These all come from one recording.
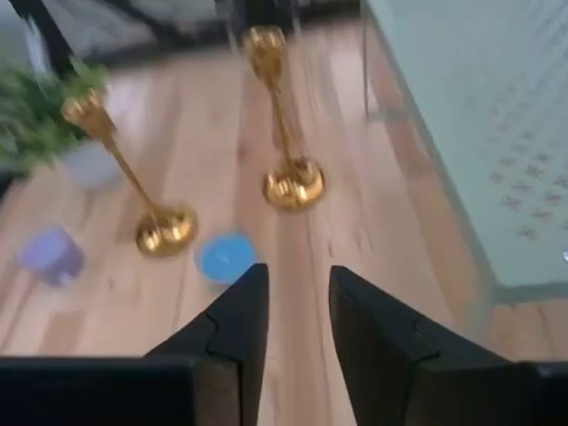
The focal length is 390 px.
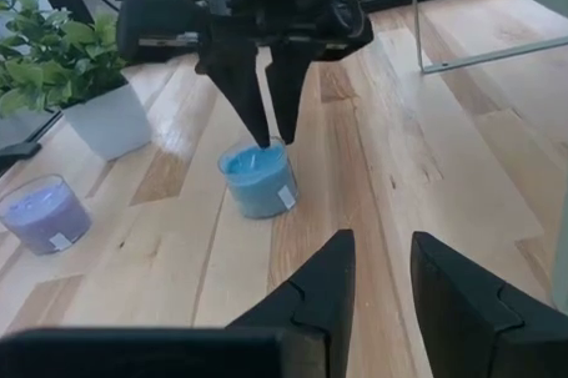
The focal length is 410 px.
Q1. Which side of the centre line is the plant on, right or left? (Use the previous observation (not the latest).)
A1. left

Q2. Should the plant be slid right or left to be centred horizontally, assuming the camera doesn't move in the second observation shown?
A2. right

